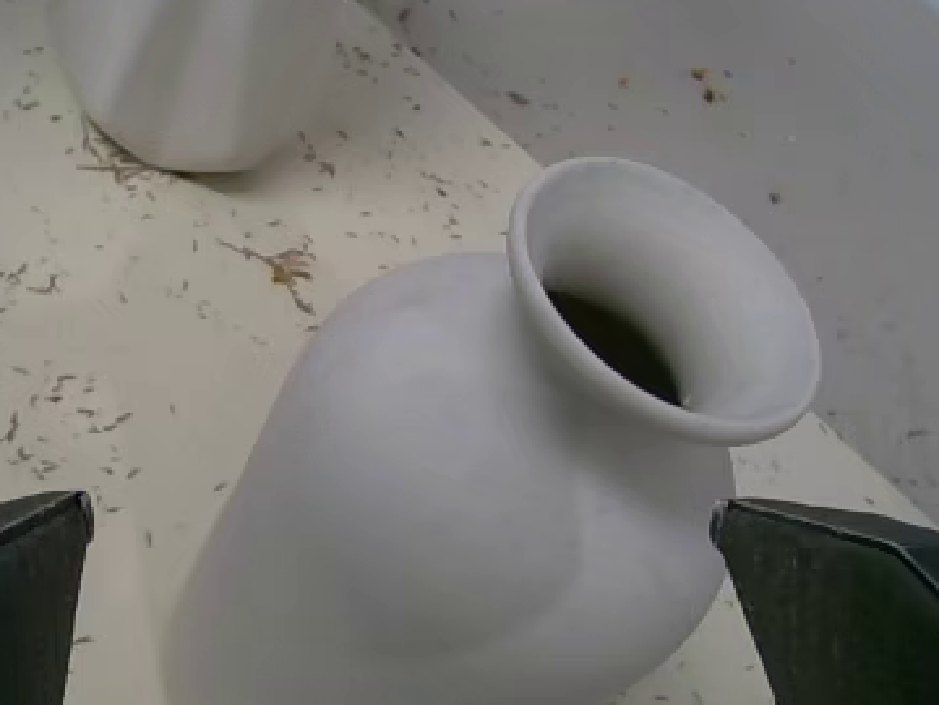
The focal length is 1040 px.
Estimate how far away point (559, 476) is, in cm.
12.7
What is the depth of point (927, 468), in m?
0.353
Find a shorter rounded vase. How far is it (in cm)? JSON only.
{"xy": [416, 552], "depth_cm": 13.7}
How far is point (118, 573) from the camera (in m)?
0.229
